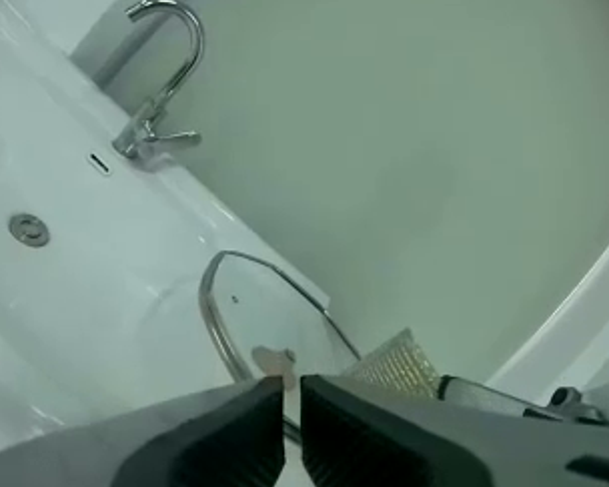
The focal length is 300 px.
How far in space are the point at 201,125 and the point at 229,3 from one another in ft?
1.044

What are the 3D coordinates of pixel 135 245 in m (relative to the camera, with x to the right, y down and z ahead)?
(-0.287, 0.005, 0.470)

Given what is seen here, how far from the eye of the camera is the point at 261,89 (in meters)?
0.674

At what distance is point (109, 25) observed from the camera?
19.00 inches

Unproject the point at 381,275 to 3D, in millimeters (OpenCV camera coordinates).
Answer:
(217, 91, 843)

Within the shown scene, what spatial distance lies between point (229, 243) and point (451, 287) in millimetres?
686

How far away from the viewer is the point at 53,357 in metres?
0.287

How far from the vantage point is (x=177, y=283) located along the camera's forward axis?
0.493 metres

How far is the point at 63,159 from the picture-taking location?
0.411m

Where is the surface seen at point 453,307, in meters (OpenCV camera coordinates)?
(0.472, 0.204, 0.908)

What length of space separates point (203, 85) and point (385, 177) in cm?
51.4

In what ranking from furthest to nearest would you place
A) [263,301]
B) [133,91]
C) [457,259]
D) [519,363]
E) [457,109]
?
[519,363], [457,259], [457,109], [133,91], [263,301]

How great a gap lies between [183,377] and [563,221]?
1209 millimetres

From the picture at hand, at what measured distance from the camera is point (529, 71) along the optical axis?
0.735 meters

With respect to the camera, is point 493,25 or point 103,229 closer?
point 103,229

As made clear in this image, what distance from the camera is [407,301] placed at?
34.58 inches

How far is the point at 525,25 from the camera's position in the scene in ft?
2.280

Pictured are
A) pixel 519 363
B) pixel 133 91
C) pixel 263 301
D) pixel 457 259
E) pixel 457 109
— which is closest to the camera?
pixel 263 301

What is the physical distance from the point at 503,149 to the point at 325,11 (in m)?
0.630

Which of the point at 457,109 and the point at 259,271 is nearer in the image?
the point at 259,271

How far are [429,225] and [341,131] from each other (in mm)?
358

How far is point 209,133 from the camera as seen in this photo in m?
0.686

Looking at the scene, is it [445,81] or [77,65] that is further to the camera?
[445,81]
